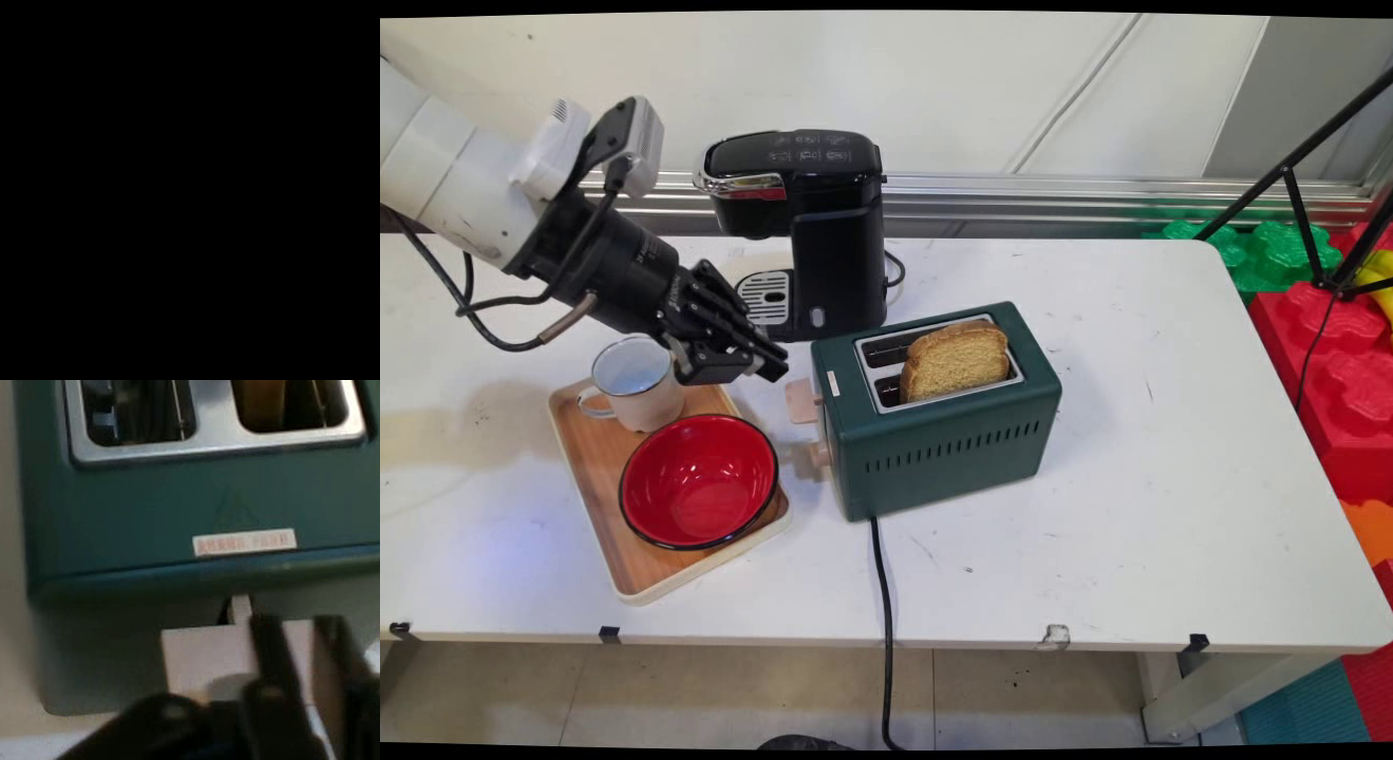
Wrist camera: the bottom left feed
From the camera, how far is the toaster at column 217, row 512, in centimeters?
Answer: 25.6 centimeters
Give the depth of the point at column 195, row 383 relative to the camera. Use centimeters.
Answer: 27.1 centimeters
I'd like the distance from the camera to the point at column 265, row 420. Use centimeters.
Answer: 30.1 centimeters
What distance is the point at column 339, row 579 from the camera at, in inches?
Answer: 10.2 inches
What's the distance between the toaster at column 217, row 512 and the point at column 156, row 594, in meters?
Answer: 0.030 meters
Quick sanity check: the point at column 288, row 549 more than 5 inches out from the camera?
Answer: yes
